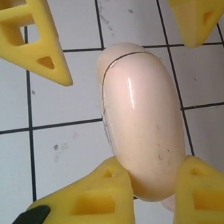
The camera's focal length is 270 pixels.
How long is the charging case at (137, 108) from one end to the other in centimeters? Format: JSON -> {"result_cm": 5.1}
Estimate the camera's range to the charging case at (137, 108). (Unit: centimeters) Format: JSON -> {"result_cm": 7.5}
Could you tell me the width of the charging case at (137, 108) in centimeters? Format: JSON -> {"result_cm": 2.4}
